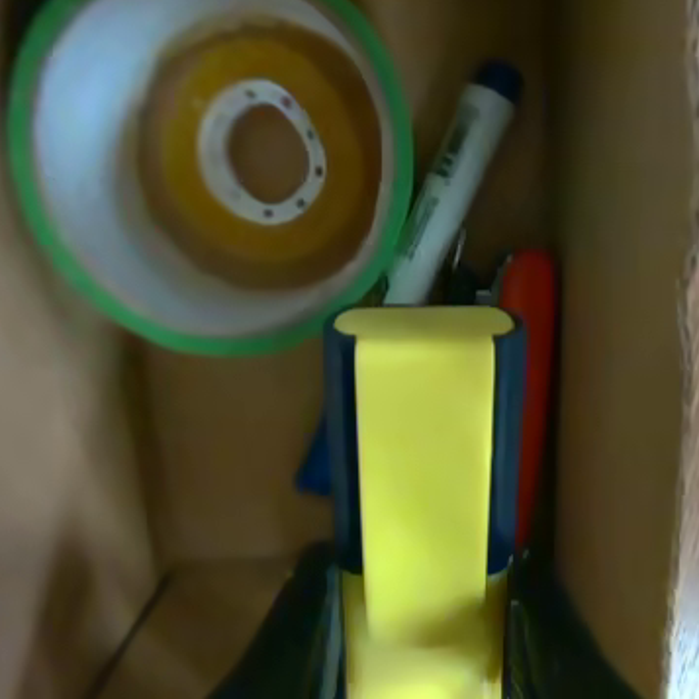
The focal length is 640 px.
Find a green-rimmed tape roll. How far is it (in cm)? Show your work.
Pixel: (96, 171)
Edge pixels: (12, 174), (412, 174)
Span in pixels = 412 - 12 = 400 px
Physical span ~ 8.8 cm
Distance = focal length * physical span / span in pixels = 640 * 8.8 / 400 = 14.1 cm
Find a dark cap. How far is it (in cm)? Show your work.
Pixel: (498, 79)
Edge pixels: (480, 67), (522, 89)
Span in pixels = sqrt((522 - 480)**2 + (89 - 67)**2) = 47 px
Physical span ~ 1.3 cm
Distance = focal length * physical span / span in pixels = 640 * 1.3 / 47 = 17.7 cm
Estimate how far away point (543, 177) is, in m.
0.185
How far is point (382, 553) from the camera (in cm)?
8.0
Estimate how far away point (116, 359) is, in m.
0.191
